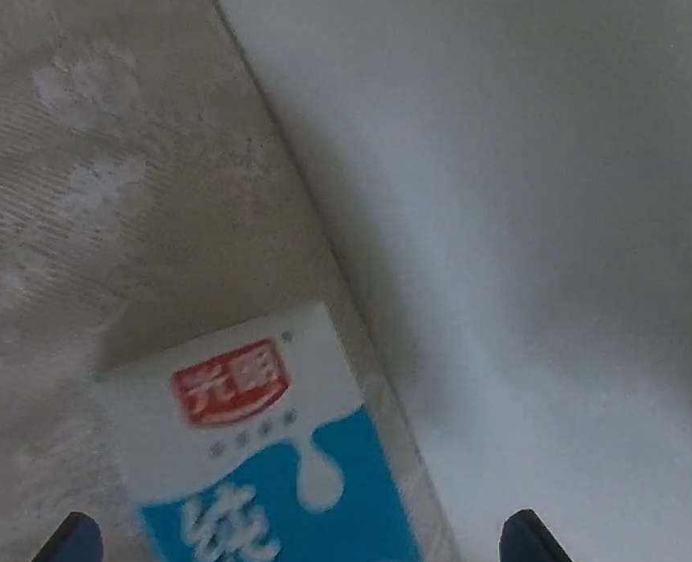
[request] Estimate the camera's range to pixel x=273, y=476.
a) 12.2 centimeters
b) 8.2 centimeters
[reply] a
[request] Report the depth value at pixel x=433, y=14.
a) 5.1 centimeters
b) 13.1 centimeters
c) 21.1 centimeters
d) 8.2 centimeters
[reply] b
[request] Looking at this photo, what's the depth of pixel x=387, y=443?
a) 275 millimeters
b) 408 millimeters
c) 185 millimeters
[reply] c
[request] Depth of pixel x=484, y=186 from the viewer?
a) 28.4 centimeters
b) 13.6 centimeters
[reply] b
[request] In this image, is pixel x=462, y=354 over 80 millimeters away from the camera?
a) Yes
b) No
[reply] a
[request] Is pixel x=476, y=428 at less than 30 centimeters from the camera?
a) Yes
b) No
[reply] a
